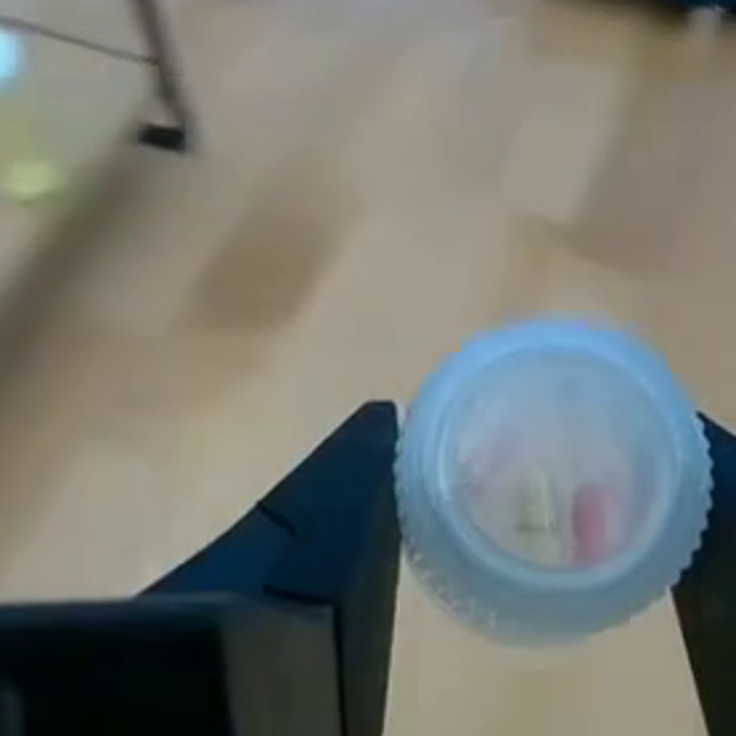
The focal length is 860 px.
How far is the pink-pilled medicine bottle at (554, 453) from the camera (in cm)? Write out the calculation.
True size ≈ 3.2 cm
Endpoints: (554, 324), (554, 642)
Apparent size = 642 - 324 = 318 px
Distance = focal length · true size / apparent size = 860 · 3.2 / 318 = 8.7 cm
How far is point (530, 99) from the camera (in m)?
0.44
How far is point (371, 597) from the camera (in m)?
0.06
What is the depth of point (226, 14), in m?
0.46
